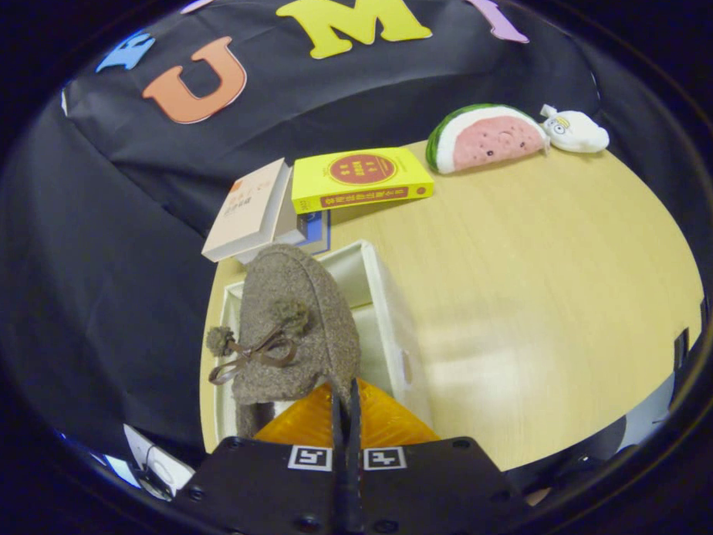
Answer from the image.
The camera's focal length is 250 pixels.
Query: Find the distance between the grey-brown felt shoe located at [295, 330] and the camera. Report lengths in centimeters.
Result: Maybe 14.0 cm.
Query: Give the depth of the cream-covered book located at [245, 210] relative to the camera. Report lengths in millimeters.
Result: About 487 mm from the camera.
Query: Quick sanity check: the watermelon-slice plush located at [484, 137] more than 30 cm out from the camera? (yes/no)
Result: yes
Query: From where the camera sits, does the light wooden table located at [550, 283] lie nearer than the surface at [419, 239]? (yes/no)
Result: yes
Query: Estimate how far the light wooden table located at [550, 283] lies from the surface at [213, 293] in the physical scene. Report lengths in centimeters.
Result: That's roughly 70.1 cm.
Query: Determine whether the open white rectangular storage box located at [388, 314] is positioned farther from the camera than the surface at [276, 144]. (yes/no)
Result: no
